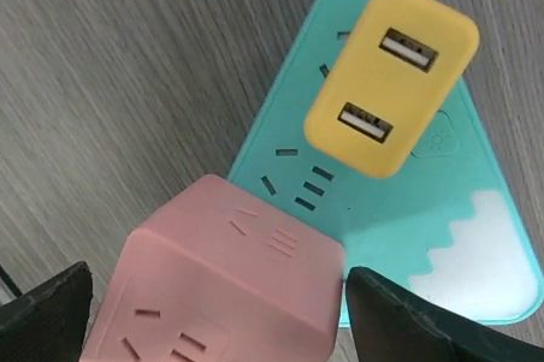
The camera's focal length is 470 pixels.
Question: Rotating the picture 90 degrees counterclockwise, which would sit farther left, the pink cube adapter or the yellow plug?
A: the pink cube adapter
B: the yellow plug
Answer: B

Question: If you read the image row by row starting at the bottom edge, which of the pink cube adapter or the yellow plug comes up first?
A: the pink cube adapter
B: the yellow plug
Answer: A

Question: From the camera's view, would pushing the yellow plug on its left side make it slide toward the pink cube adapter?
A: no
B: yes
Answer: A

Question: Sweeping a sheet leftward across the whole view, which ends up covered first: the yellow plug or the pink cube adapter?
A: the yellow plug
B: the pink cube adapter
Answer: A

